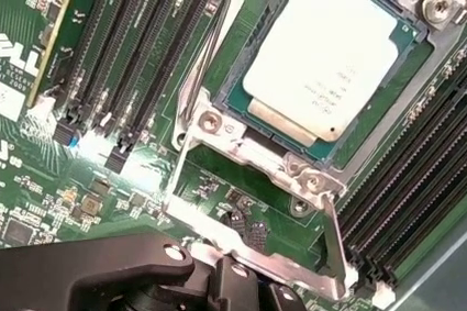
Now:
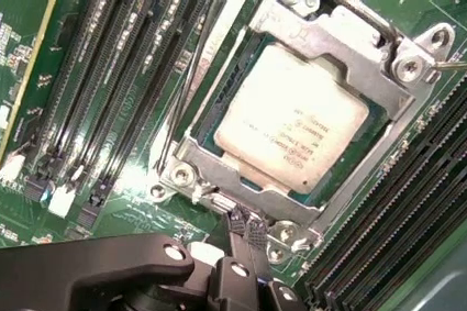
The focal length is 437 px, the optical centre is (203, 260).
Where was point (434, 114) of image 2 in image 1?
[462, 59]
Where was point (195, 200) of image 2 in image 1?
[221, 150]
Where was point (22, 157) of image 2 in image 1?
[52, 100]
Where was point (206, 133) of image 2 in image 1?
[234, 79]
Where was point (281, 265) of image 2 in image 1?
[306, 218]
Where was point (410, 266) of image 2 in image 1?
[434, 218]
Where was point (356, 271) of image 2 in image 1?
[380, 224]
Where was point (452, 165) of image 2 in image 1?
out of view
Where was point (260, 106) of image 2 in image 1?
[291, 47]
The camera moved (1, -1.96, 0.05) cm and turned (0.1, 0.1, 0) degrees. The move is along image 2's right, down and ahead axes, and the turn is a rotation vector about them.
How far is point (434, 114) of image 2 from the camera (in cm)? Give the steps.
In image 1: (462, 59)
Lens distortion: small
Without the rotation = (462, 59) rotated by (-0.1, -0.1, 0) degrees = (461, 60)
Shift in y = 60 - 114 = -54 px
Pixels from centre = 60 - 260 = -200 px
Depth = (focal length * move down - pixels from centre * move ahead) / shift = (437 * (-1.96) - (-200) * 0.05) / (-54) = (-856.52 - (-10)) / (-54) = -846.52 / (-54) = 15.7 cm
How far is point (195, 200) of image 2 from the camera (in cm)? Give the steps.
In image 1: (221, 150)
Lens distortion: small
Without the rotation = (221, 150) rotated by (-0.1, -0.1, 0) degrees = (220, 151)
Shift in y = 151 - 200 = -49 px
Pixels from centre = 151 - 260 = -109 px
Depth = (focal length * move down - pixels from centre * move ahead) / shift = (437 * (-1.96) - (-109) * 0.05) / (-49) = (-856.52 - (-5.45)) / (-49) = -851.07 / (-49) = 17.4 cm
